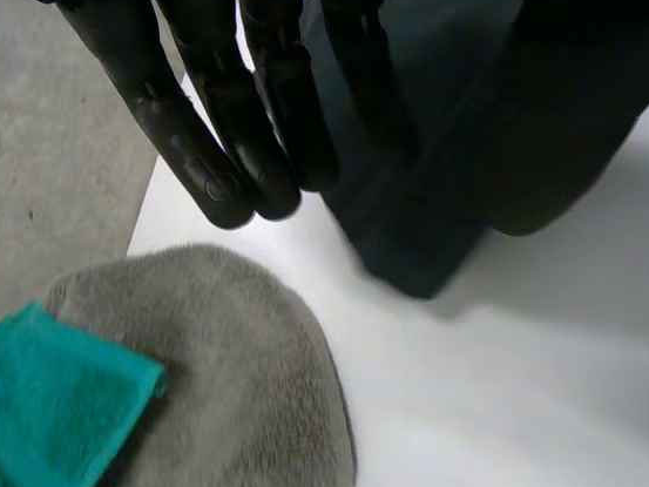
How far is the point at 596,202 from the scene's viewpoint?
15.3 cm

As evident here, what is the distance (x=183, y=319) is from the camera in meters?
0.29

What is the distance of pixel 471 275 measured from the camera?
0.18 metres

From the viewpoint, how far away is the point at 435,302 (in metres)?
0.19

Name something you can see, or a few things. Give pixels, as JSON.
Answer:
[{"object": "green cloth", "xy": [38, 417]}, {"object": "beige cloth", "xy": [225, 393]}]
